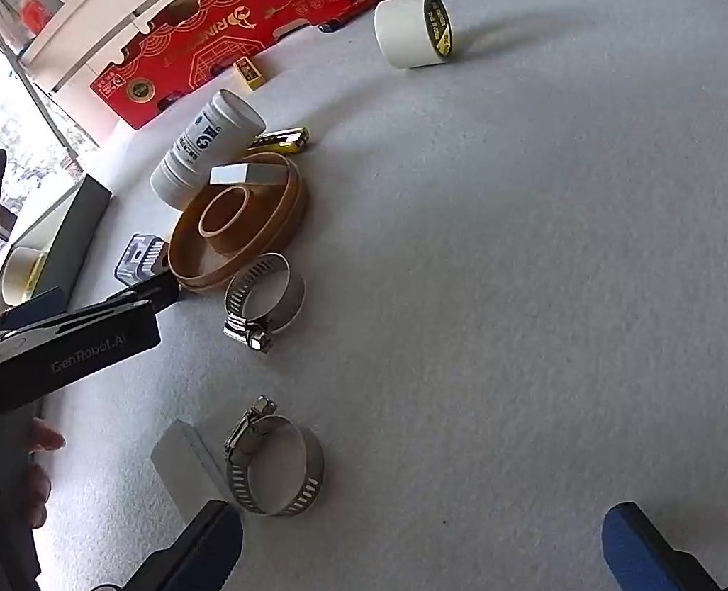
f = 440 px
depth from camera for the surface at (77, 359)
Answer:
Roughly 15cm.
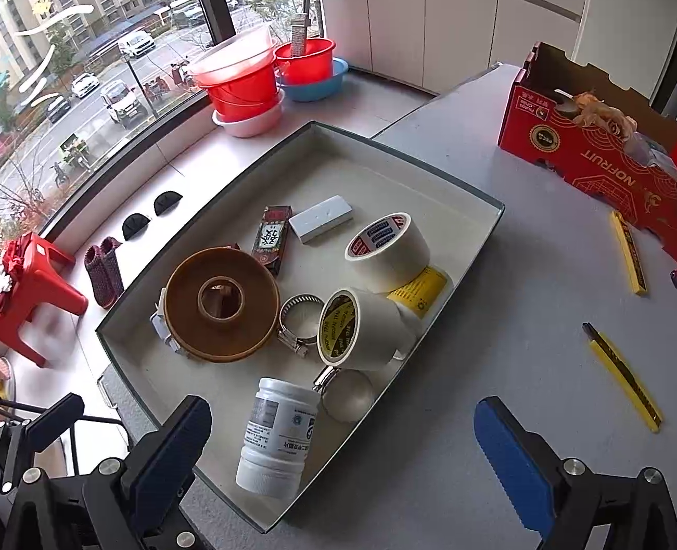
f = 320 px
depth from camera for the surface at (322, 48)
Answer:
Roughly 125cm.
